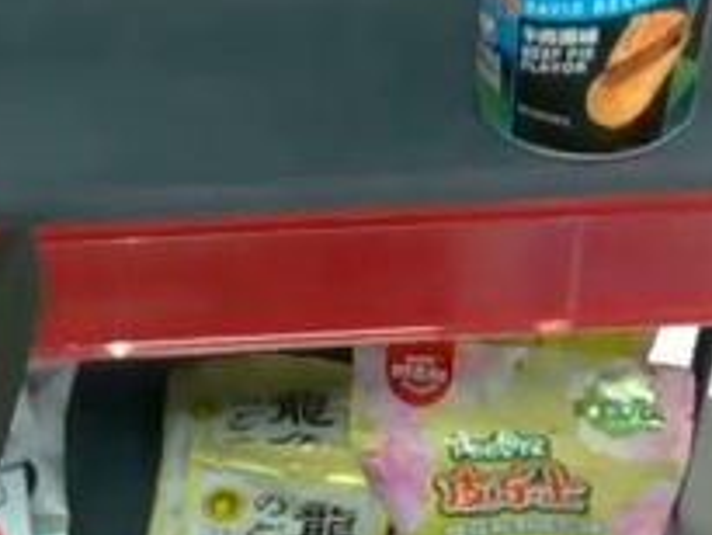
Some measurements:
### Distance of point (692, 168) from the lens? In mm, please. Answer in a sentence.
From the viewpoint of this photo, point (692, 168) is 321 mm away.

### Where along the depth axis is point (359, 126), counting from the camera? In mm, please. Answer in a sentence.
Point (359, 126) has a depth from the camera of 337 mm.

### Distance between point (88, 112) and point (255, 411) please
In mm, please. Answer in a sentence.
The 3D distance between point (88, 112) and point (255, 411) comes to 450 mm.

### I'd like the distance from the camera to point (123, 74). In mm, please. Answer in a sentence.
Along the camera's viewing axis, point (123, 74) is 365 mm out.

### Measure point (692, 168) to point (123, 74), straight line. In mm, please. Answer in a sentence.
The Euclidean distance from point (692, 168) to point (123, 74) measures 178 mm.

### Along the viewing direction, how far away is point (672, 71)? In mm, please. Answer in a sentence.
Point (672, 71) appears at a camera distance of 310 mm.

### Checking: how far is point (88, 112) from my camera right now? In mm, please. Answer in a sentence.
The distance between the lens and point (88, 112) is 350 mm.

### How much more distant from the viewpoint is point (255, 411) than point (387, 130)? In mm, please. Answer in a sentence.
The distance from the camera to point (255, 411) exceeds that to point (387, 130) by 441 mm.

